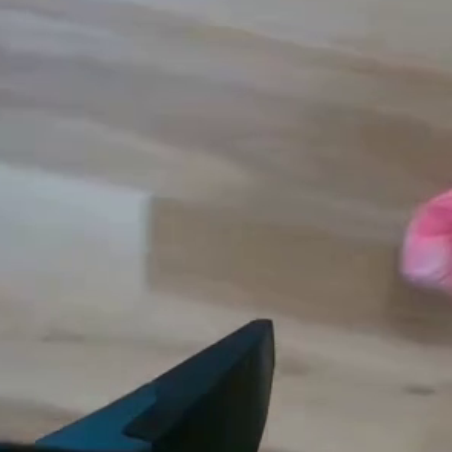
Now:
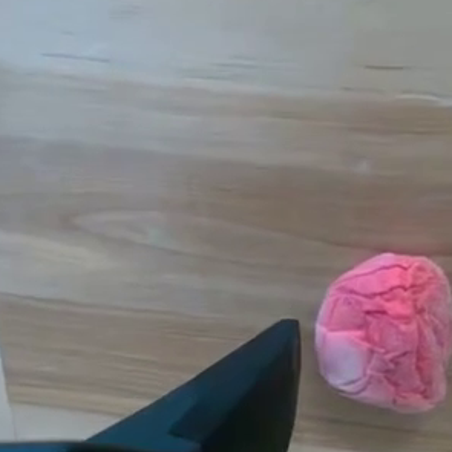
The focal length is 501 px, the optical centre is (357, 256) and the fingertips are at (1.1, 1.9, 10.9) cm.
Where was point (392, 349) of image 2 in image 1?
out of view
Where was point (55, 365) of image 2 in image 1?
[195, 257]
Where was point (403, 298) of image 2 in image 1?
out of view
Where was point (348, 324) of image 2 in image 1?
[439, 230]
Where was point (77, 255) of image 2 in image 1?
[227, 170]
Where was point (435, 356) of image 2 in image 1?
out of view
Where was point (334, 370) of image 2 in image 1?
[424, 264]
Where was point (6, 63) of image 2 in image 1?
[198, 18]
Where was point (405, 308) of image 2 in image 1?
out of view
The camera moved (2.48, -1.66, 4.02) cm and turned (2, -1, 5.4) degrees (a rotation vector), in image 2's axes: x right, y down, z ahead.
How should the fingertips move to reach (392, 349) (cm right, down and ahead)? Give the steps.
Match in image 1: out of view, so can't triangulate
Estimated depth ≈ 9.3 cm
Right of the camera = (x - centre x) * depth / focal length = (392 - 357) * 9.3 / 501 = 0.6 cm
Down from the camera = (y - centre y) * depth / focal length = (349 - 256) * 9.3 / 501 = 1.7 cm
From the fingertips = (right, down, depth) - fingertips = (0.6, 1.7, 9.3) - (1.1, 1.9, 10.9) = (-0.5, -0.2, -1.6) cm
If I closed now, would that point be between the fingertips? yes
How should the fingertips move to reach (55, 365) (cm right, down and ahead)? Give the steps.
Match in image 1: (195, 257)
Lens distortion: small
Corrected for the turn = (195, 257) rotated by (-2, 1, -5.4) degrees = (206, 289)
Disparity in x = 206 - 55 = 151 px
Pixels from centre = 206 - 357 = -151 px
Depth = (focal length * move right - pixels from centre * move ahead) / disparity = (501 * 2.48 - (-151) * 4.02) / 151 = (1242.48 - (-607.02)) / 151 = 1849.5 / 151 = 12.2 cm
Right of the camera = (x - centre x) * depth / focal length = (55 - 357) * 12.2 / 501 = -7.4 cm
Down from the camera = (y - centre y) * depth / focal length = (365 - 256) * 12.2 / 501 = 2.7 cm
From the fingertips = (right, down, depth) - fingertips = (-7.4, 2.7, 12.2) - (1.1, 1.9, 10.9) = (-8.5, 0.8, 1.3) cm
If I closed now, would that point be between the fingertips? no
